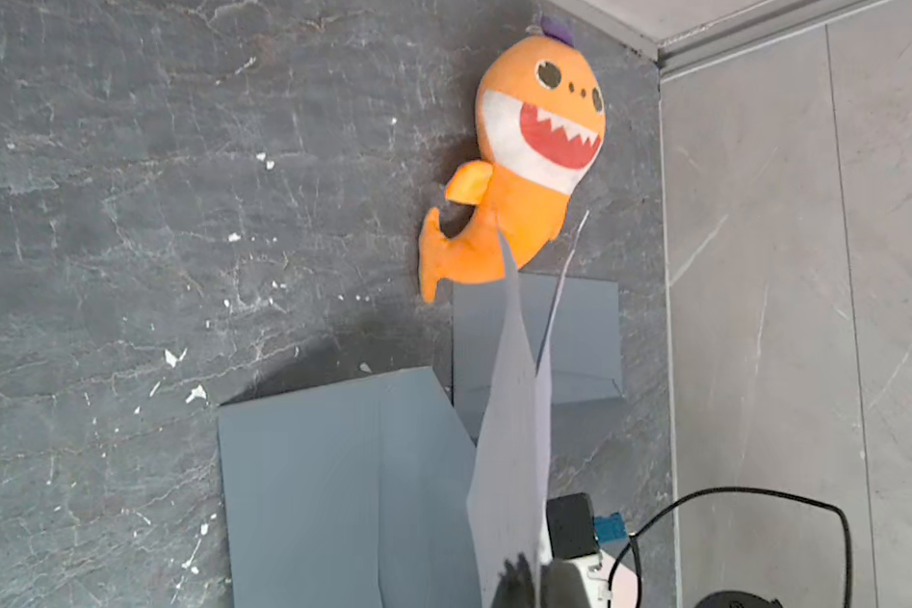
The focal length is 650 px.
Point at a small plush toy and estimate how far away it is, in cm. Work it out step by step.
Position in the image: (536, 94)
Edge pixels: (472, 283), (571, 38)
Span in the image = √((571 - 472)² + (283 - 38)²) = 264 px
Physical span ≈ 20.6 cm
Depth = focal length × physical span / span in the image = 650 × 20.6 / 264 = 50.7 cm
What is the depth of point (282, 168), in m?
0.43
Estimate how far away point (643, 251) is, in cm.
73.0
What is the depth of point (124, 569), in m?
0.34
